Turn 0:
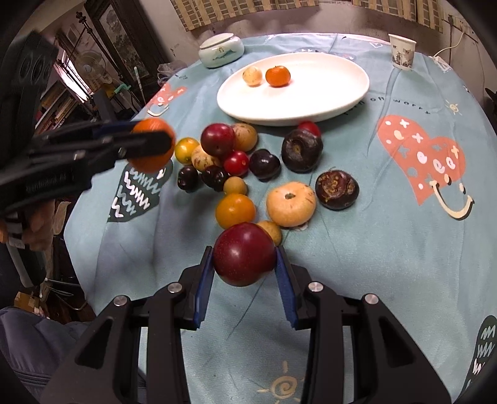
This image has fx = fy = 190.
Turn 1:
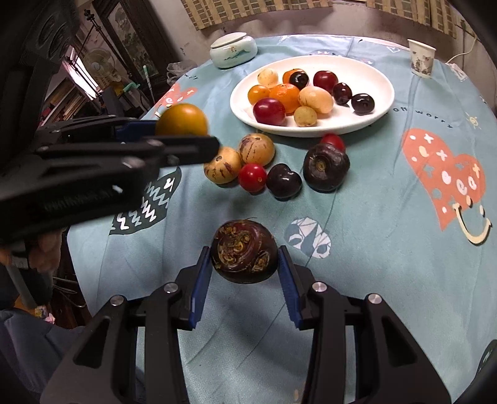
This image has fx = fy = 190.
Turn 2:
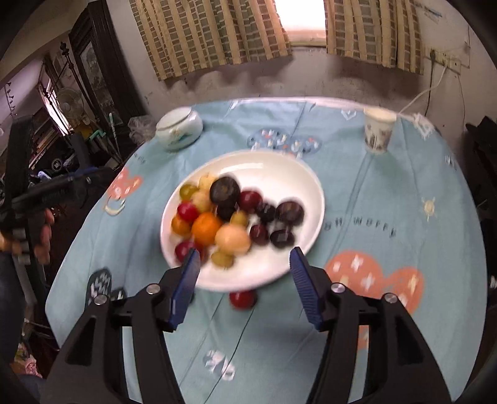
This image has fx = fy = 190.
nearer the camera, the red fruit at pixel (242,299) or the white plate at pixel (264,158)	The red fruit
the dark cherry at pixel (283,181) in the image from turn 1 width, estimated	3.6cm
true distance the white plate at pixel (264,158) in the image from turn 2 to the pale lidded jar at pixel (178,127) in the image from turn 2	25.1cm
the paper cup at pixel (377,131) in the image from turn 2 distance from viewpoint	28.1cm
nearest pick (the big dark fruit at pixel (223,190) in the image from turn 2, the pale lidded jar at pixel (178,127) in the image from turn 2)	The big dark fruit
